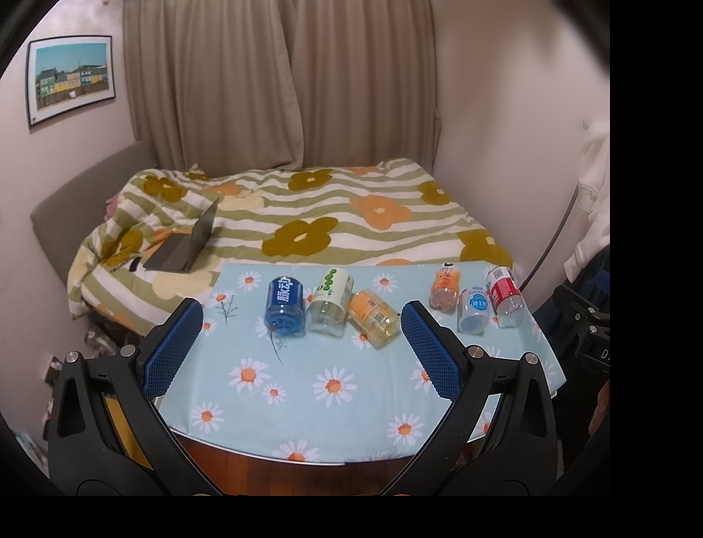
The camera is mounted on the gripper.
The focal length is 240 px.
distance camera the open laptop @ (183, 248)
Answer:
The camera is separated from the open laptop @ (183, 248) by 910 millimetres.
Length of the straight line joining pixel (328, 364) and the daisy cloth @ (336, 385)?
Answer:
Taking depth into account, pixel (328, 364) and the daisy cloth @ (336, 385) are 40 millimetres apart.
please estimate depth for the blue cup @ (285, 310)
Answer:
Relative to the camera, the blue cup @ (285, 310) sits at a depth of 356 millimetres.
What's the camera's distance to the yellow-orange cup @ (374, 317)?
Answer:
The distance between the lens and the yellow-orange cup @ (374, 317) is 338 millimetres.
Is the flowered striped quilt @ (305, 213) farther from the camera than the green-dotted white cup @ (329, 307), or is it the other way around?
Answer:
Between the flowered striped quilt @ (305, 213) and the green-dotted white cup @ (329, 307), the object deeper in the scene is the flowered striped quilt.
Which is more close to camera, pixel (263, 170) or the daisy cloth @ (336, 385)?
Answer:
The nearer to the camera, of pixel (263, 170) and the daisy cloth @ (336, 385), is the daisy cloth @ (336, 385).
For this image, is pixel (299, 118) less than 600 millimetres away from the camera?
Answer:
No
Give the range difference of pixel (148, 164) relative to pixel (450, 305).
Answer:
Behind pixel (450, 305), at a greater camera distance, sits pixel (148, 164), by 1065 millimetres.
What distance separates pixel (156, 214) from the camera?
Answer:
Along the camera's viewing axis, pixel (156, 214) is 1019 millimetres out.
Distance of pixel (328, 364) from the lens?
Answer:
In camera coordinates, pixel (328, 364) has a depth of 329 millimetres.
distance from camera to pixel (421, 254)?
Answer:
The depth of pixel (421, 254) is 679 millimetres.
